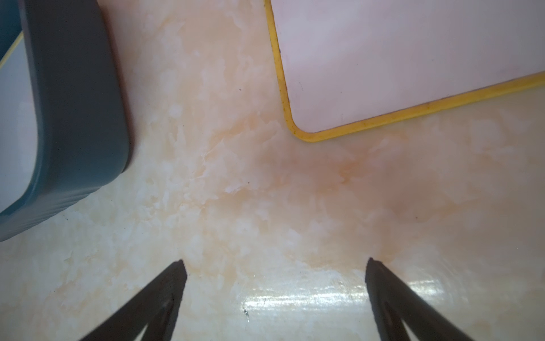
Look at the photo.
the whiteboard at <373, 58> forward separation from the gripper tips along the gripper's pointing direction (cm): 7.9
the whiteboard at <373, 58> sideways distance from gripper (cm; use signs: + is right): 6.5
